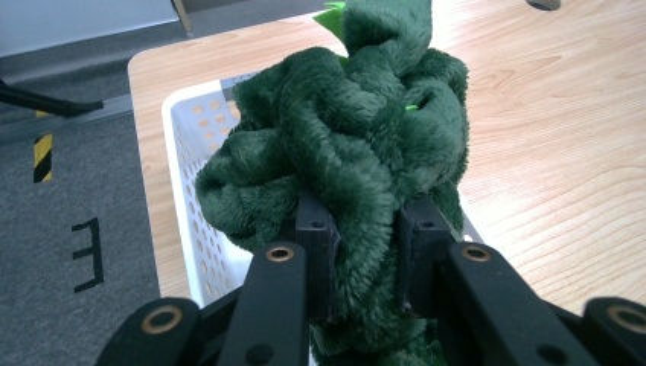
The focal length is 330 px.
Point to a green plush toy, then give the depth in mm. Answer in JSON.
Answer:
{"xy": [351, 138], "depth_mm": 81}

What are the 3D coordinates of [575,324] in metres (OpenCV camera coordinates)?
(0.047, 0.026, 0.062)

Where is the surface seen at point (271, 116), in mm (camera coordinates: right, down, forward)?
(-17, -22, 112)

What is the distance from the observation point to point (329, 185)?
83mm

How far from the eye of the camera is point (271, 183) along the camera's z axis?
4.26 inches

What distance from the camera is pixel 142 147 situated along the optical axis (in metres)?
0.32

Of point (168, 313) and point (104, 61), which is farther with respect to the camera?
point (104, 61)

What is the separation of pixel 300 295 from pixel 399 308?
0.04 m

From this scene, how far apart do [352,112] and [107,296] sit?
98.1cm

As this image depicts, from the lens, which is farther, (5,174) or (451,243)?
(5,174)

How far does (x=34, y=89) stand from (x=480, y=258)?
1.54 m

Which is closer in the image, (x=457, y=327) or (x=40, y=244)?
(x=457, y=327)

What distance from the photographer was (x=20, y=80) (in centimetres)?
116.3

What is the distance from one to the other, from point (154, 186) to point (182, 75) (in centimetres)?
14.5

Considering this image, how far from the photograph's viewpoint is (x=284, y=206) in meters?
0.10

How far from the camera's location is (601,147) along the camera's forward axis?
1.080 feet

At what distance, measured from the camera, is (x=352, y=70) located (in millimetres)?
87

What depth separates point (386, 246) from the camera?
3.29 inches
